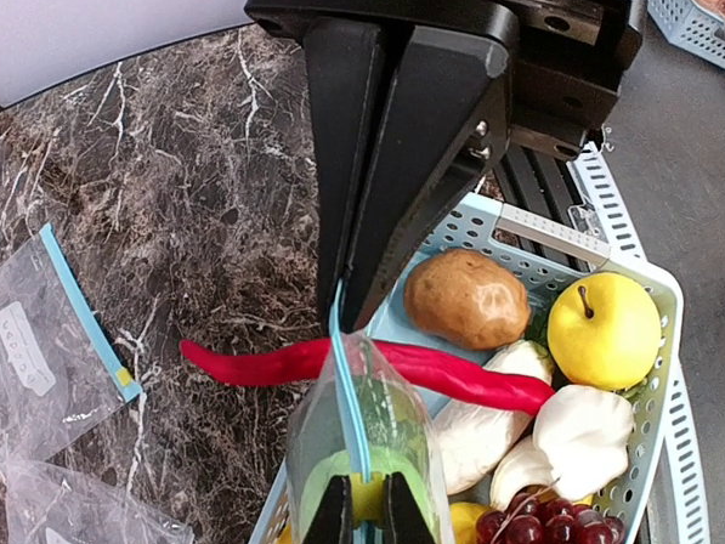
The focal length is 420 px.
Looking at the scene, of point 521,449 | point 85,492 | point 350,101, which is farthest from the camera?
point 85,492

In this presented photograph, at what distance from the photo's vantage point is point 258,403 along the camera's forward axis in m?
0.29

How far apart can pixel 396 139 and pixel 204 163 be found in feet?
1.11

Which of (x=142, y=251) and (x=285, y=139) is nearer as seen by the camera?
(x=142, y=251)

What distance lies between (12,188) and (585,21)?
1.880ft

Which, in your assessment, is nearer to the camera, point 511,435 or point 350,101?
point 350,101

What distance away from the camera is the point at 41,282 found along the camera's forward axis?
1.078ft

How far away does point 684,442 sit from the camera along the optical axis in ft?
0.86

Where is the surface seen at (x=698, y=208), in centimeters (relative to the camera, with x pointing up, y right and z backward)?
(6.8, 36.3, -34.4)

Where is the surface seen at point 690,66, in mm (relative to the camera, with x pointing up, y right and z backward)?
(304, 487, -431)

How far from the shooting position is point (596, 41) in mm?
79

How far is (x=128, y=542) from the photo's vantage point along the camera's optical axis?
244 mm

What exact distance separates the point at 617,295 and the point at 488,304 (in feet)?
0.27

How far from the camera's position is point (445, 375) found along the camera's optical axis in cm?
21.1

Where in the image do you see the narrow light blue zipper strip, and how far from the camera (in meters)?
(346, 396), 0.106 meters

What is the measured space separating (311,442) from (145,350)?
25.8 cm

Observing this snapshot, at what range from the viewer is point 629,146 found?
37.2 cm

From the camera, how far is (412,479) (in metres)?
0.10
